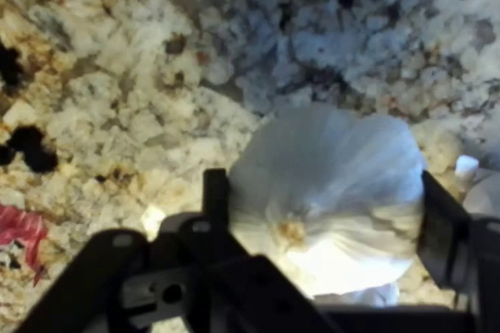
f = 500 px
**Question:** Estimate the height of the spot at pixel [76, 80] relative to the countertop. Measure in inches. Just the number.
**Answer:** 0.0

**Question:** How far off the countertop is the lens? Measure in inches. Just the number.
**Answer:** 7.2

